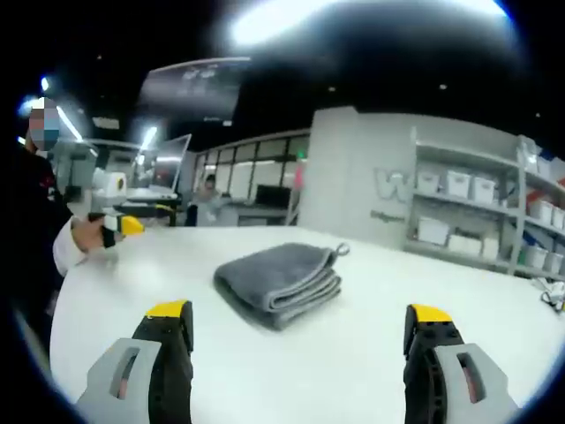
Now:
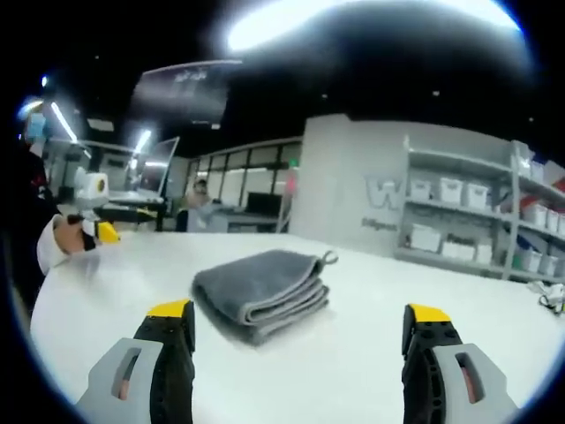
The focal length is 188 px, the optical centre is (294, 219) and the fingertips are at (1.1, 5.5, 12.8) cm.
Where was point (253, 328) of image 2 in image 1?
[275, 315]
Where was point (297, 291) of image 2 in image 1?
[312, 280]
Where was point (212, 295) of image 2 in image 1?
[235, 286]
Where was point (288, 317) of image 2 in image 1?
[305, 305]
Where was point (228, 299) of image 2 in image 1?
[251, 289]
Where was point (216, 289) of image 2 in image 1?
[239, 280]
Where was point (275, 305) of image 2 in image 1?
[294, 293]
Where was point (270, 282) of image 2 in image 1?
[288, 272]
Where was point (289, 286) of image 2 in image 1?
[305, 276]
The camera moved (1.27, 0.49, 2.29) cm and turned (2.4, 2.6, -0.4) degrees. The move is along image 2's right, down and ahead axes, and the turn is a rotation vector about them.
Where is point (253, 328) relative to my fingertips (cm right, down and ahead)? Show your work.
Match in image 1: (275, 315)
Lens distortion: too large to triangulate
Estimated depth ~ 18.7 cm
Right of the camera ~ -4.8 cm
Down from the camera ~ 12.7 cm
Offset = (right, down, depth) - fingertips = (-4.8, 12.7, 18.7) - (1.1, 5.5, 12.8) = (-5.9, 7.2, 5.9) cm
Between the fingers? no
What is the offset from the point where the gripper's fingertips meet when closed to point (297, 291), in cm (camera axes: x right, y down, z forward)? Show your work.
Match in image 1: (312, 280)
Lens distortion: small
With the camera's turn undone = (312, 280) rotated by (-2.4, -2.6, 0.4) degrees = (303, 289)
Parallax in x = 303 - 297 = 6 px, too small to triangulate
Estimated depth ~ 26.3 cm
Right of the camera ~ 0.4 cm
Down from the camera ~ 10.6 cm
Offset = (right, down, depth) - fingertips = (0.4, 10.6, 26.3) - (1.1, 5.5, 12.8) = (-0.7, 5.1, 13.5) cm
Between the fingers? no
